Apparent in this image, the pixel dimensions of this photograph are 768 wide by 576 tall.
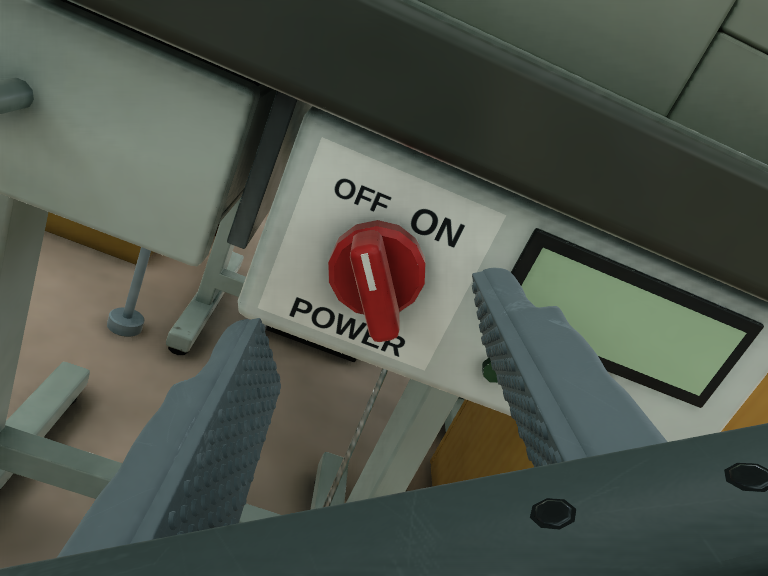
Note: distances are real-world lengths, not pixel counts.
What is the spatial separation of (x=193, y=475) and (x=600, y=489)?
0.08 meters

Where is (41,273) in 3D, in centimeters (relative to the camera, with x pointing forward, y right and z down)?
(133.6, -74.6, -3.2)

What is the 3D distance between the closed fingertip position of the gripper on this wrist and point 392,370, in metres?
0.06

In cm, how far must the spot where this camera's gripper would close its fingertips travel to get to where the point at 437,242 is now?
4.7

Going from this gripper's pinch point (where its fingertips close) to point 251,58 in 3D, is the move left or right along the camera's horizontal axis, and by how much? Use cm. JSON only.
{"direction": "left", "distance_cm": 3.6}

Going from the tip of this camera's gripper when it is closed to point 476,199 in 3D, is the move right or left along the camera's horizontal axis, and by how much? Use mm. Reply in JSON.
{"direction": "right", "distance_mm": 35}

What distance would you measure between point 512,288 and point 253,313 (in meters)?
0.11

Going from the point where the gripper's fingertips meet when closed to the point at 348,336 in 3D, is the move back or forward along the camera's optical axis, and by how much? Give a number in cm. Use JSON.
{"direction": "forward", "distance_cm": 4.6}

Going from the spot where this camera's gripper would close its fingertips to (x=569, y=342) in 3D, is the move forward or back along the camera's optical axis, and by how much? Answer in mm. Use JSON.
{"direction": "back", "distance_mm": 62}

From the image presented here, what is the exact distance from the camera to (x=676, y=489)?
0.212ft

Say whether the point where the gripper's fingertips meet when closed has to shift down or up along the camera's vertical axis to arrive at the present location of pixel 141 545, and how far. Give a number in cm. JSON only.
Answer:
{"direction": "down", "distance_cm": 1.8}

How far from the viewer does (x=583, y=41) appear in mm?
252

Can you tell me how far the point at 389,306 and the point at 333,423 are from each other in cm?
113.8

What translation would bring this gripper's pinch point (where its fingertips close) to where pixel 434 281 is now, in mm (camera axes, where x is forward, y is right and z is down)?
(37, 21, -15)

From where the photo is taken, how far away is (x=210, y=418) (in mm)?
128

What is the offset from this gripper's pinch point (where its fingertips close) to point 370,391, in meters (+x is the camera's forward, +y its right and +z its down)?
(1.270, -0.029, 0.232)

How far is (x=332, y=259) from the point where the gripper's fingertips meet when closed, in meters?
0.04

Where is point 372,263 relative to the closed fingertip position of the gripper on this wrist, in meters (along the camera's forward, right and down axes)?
(0.002, 0.000, -0.021)

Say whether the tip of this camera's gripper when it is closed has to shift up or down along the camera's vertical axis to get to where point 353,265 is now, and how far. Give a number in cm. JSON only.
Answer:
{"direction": "up", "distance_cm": 2.0}

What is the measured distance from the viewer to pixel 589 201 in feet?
0.65
